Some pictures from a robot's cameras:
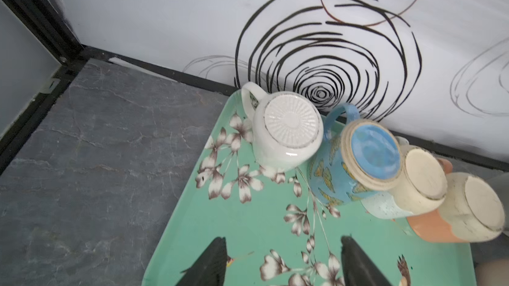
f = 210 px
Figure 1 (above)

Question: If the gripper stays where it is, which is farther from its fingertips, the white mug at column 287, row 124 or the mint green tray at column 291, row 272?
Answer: the mint green tray

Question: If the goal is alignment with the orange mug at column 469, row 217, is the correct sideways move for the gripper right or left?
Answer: right

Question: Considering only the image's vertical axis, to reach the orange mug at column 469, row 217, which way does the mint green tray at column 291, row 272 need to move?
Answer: up

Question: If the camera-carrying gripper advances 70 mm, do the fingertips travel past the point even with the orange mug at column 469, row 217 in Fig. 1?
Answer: no

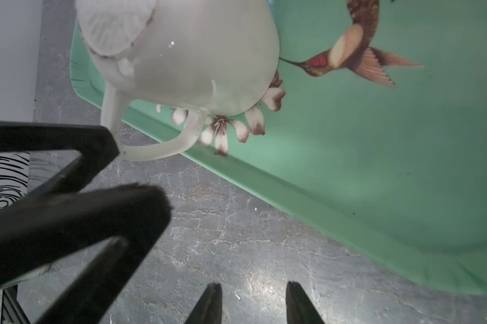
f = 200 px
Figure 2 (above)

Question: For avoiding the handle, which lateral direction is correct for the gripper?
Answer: right

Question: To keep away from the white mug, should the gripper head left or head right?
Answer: right

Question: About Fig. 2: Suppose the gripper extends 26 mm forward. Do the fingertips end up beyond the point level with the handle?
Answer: no

